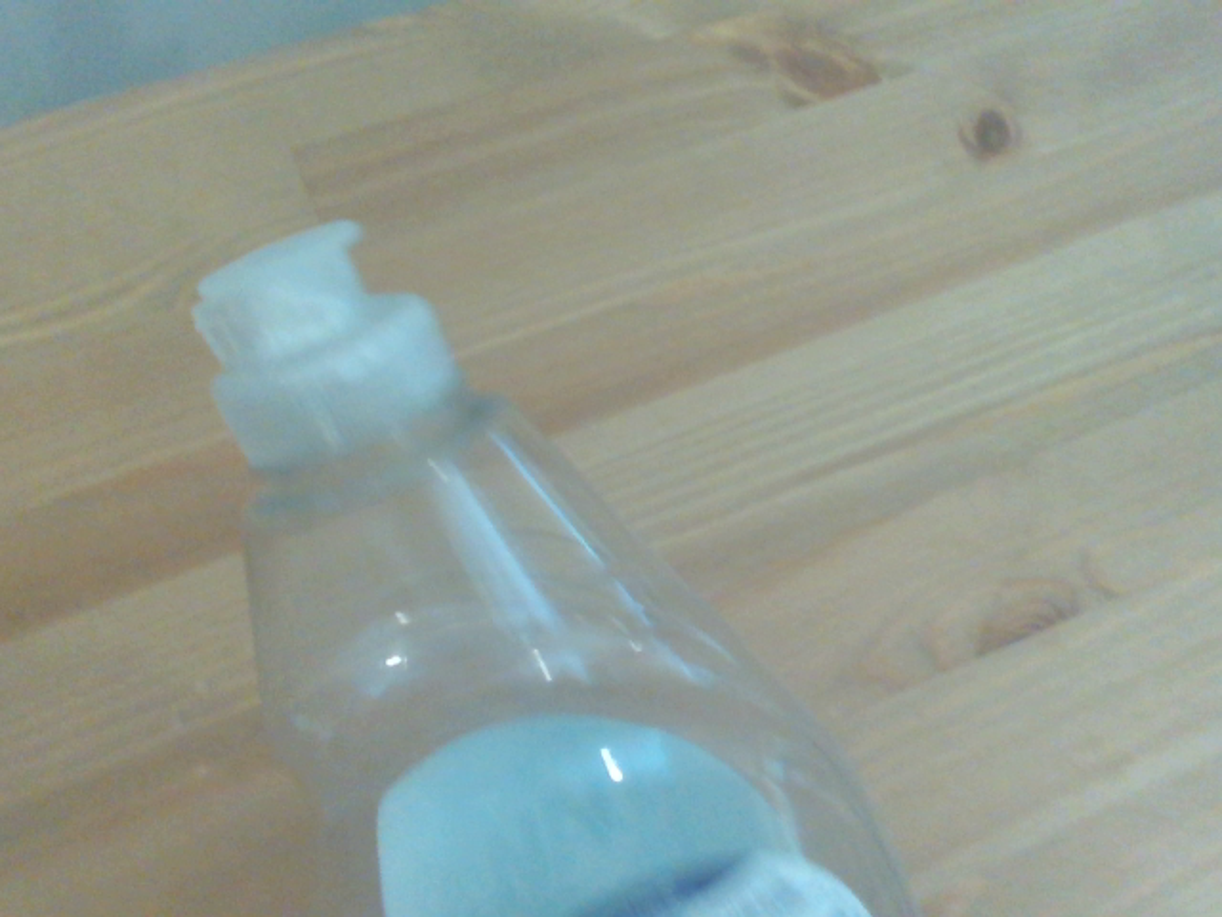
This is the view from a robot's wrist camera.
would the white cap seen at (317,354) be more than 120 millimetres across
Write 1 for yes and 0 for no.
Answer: 0
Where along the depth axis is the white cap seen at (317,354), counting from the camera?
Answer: 341 millimetres.
